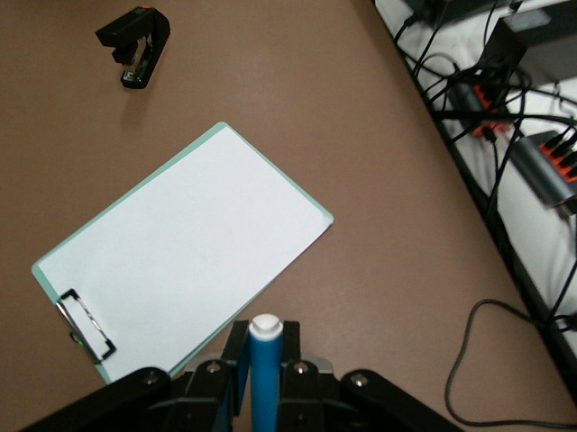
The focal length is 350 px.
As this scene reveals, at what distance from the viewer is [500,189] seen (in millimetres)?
448

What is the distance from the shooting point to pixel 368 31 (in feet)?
1.858

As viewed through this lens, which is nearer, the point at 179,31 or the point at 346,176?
the point at 346,176

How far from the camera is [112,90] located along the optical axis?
1.760ft

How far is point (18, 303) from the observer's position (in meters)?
0.406

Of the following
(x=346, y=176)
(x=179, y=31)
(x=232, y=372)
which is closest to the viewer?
(x=232, y=372)

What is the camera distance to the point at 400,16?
0.582 meters

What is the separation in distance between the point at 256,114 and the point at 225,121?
0.148 feet

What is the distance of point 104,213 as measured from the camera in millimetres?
448

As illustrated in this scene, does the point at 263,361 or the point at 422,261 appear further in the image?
the point at 422,261

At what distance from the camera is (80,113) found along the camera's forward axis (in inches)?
20.49

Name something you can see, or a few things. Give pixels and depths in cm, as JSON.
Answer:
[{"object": "blue marker", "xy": [264, 374], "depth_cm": 14.8}]

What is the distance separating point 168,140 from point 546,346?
0.523 metres

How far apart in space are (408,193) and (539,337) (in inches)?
8.26

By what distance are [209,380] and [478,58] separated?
2.010ft

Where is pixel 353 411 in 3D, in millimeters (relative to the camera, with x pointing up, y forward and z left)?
(-59, 105, -19)

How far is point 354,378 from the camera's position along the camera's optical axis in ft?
0.363

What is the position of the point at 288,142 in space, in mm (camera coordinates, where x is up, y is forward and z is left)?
(104, 483, 2)
